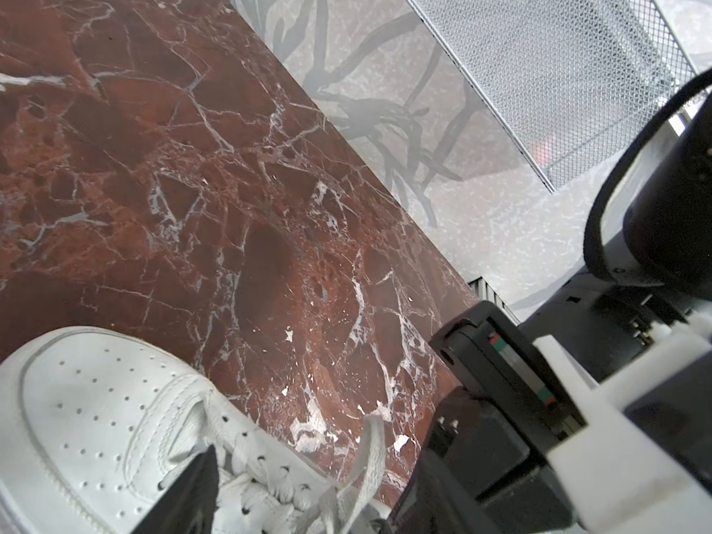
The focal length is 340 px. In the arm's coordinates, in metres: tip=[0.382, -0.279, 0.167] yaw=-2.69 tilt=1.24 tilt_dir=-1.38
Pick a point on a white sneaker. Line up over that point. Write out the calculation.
White sneaker: at (93, 414)
Where the gripper would land: (145, 528)
Gap right in the image ≈ -0.049 m
Gap up in the image ≈ 0.033 m
Image right, in the arm's axes = (cos(yaw), sin(yaw)) = (cos(-2.69), sin(-2.69)) = (-0.900, -0.436)
Image up, in the arm's axes = (-sin(yaw), cos(yaw)) = (0.436, -0.900)
Move = gap right × image right + gap up × image up = -0.049 × (-0.900, -0.436) + 0.033 × (0.436, -0.900) = (0.058, -0.008) m
New position = tip + move = (0.382, -0.279) + (0.058, -0.008) = (0.440, -0.287) m
Length of the move = √(0.058² + (-0.008)²) = 0.059 m
Lined up already (within 0.02 m)? 0.059 ≥ 0.02, so no
